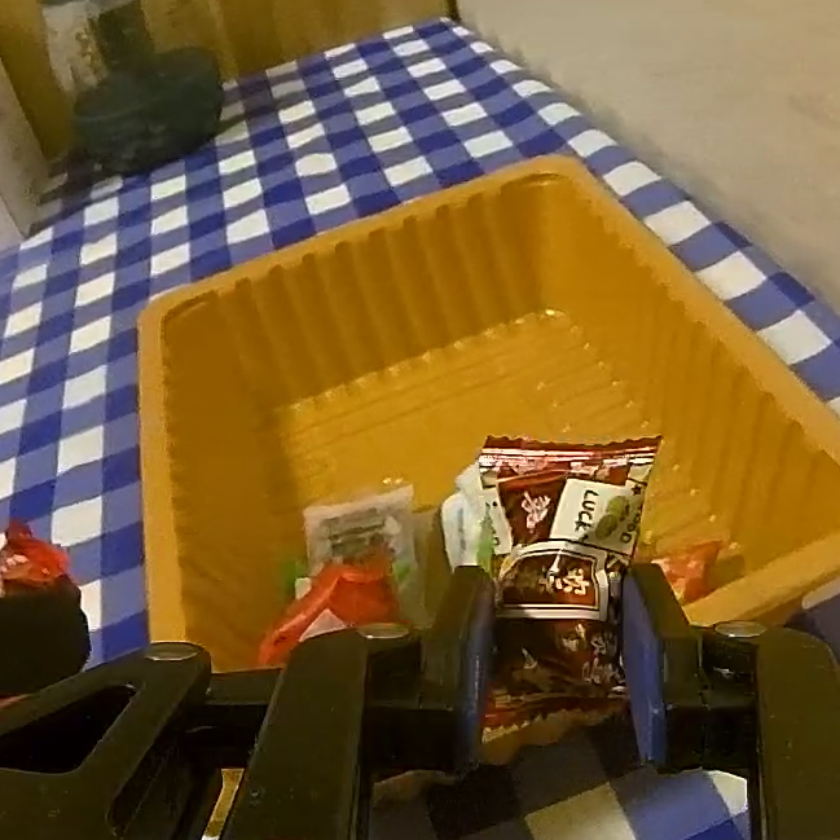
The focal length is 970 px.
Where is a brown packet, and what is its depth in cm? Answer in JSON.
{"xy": [561, 502], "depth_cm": 15.0}
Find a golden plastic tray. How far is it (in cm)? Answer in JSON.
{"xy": [504, 304], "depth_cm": 46.7}
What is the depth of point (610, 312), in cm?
41.7
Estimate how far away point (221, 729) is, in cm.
8.3
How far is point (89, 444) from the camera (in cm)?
46.0
